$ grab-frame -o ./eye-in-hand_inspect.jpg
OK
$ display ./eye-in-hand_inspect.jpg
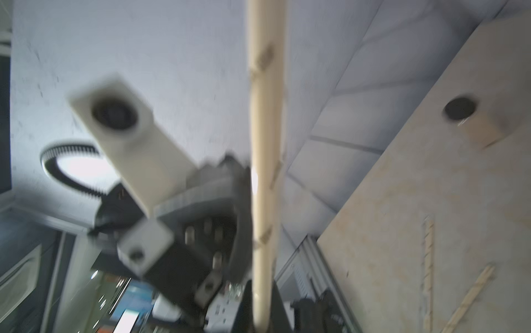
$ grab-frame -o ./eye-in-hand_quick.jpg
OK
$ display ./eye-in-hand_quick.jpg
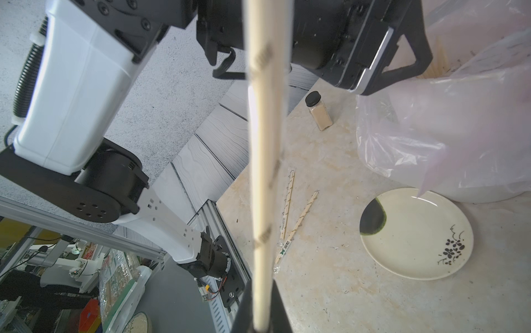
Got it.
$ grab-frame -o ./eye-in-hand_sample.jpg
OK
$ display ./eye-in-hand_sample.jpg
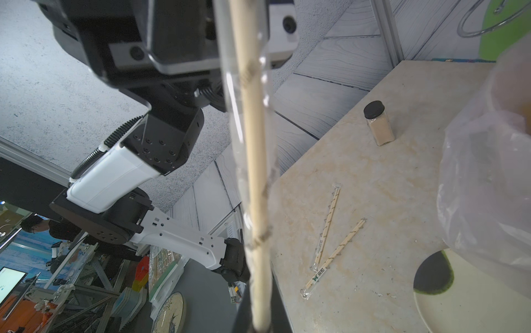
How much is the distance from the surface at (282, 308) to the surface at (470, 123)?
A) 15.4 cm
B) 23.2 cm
B
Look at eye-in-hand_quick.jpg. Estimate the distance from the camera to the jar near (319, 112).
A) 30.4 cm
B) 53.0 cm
B
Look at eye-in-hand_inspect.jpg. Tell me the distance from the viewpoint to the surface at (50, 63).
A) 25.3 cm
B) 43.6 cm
B
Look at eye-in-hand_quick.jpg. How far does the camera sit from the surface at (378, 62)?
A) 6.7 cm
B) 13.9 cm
B
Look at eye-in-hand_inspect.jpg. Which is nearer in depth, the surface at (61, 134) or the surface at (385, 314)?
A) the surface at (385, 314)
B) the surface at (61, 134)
A
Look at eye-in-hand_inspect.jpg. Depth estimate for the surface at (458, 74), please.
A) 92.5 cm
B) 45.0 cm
B
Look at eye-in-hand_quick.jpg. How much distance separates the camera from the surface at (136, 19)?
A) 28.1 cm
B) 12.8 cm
B
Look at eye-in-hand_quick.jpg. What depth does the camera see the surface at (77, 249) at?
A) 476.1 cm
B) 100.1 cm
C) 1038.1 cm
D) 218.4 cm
B
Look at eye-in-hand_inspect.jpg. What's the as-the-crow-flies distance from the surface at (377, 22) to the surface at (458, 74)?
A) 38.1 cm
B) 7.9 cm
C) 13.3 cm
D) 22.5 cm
D
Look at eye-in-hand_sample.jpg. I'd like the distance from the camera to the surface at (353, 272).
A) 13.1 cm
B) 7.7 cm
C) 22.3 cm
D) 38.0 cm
D
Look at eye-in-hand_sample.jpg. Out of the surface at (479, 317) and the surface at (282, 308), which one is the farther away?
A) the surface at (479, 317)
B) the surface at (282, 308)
A
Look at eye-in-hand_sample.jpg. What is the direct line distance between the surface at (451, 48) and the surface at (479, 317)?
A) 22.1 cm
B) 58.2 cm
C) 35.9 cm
B
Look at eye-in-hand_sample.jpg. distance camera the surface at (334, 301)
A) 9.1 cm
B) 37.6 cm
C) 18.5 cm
B
